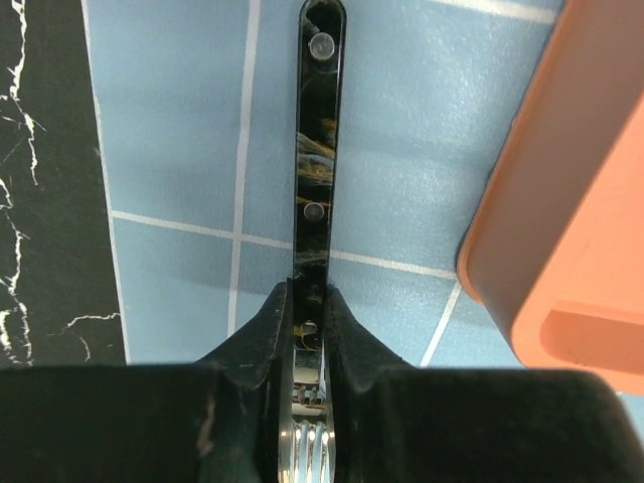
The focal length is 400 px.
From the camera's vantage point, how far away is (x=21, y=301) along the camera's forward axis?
0.168m

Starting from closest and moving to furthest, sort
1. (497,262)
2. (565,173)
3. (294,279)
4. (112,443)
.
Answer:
(112,443)
(565,173)
(497,262)
(294,279)

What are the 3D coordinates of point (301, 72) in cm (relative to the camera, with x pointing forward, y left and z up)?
(10.2, 0.3, 4.4)

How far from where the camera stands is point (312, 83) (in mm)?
103

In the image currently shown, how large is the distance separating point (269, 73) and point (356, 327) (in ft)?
0.244

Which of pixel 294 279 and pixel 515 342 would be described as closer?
pixel 515 342

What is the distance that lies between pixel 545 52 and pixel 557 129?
2.3 cm

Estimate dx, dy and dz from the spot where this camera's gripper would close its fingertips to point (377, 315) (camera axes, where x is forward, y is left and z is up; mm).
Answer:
(3, -26, -9)

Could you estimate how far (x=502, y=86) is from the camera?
0.107 m

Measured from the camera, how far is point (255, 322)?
0.343 feet

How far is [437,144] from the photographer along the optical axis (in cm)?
11.7

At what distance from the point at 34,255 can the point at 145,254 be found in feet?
0.155

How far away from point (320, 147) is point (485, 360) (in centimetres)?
11.2

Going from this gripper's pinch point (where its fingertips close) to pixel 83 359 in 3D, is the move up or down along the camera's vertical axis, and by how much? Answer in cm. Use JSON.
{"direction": "down", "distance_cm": 3.5}

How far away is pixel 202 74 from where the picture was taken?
0.113 m

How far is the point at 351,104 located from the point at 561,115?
0.175 ft

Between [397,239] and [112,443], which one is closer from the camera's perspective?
[112,443]

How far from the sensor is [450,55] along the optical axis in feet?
0.344

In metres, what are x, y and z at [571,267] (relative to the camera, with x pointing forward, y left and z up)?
(0.091, -0.060, -0.005)

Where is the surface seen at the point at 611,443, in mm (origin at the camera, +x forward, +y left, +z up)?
(30, -23, -15)

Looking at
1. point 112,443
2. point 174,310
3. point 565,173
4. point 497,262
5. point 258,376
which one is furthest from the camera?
point 174,310

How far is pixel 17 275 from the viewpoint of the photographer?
161mm

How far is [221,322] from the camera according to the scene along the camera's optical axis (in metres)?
0.162

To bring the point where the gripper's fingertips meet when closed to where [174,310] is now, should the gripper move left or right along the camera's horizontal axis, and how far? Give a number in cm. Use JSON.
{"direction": "left", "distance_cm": 5.6}

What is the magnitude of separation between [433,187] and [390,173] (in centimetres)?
1.4

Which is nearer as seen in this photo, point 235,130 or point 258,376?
point 258,376

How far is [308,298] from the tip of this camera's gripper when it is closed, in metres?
0.011
